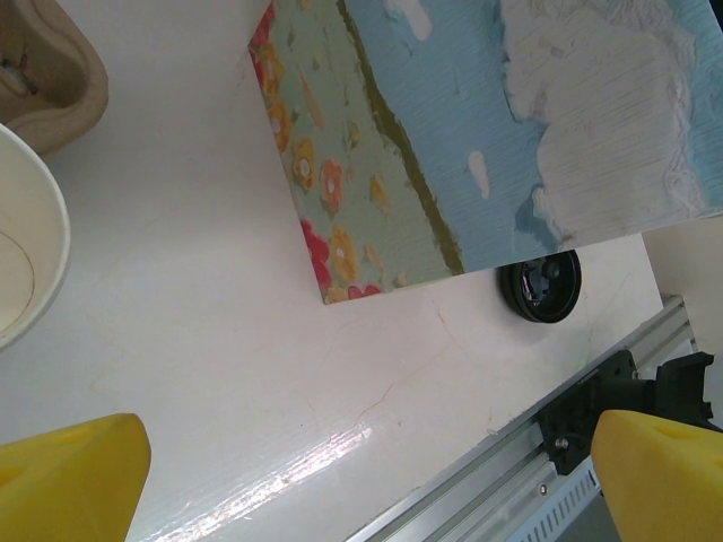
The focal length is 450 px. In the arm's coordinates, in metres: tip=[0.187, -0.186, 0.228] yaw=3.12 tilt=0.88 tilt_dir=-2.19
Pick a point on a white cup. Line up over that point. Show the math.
White cup: pixel (34, 213)
Where the gripper would land: (167, 401)
Gap right in the image ≈ -0.073 m
Gap up in the image ≈ 0.075 m
Image right, in the arm's axes = (cos(yaw), sin(yaw)) = (cos(3.12), sin(3.12)) = (-1.000, 0.022)
Image up, in the arm's axes = (-sin(yaw), cos(yaw)) = (-0.022, -1.000)
Move = gap right · image right + gap up · image up = -0.073 · (-1.000, 0.022) + 0.075 · (-0.022, -1.000) = (0.071, -0.077) m
New position = tip + move = (0.187, -0.186) + (0.071, -0.077) = (0.258, -0.263) m
Length of the move = √(0.071² + (-0.077)²) = 0.105 m
Already lined up (within 0.02 m)? 0.105 ≥ 0.02, so no
